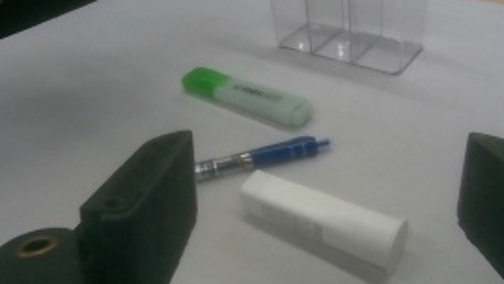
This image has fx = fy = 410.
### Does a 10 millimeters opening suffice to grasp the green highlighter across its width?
no

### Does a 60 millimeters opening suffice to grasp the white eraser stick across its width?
yes

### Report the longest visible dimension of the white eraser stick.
89 millimeters

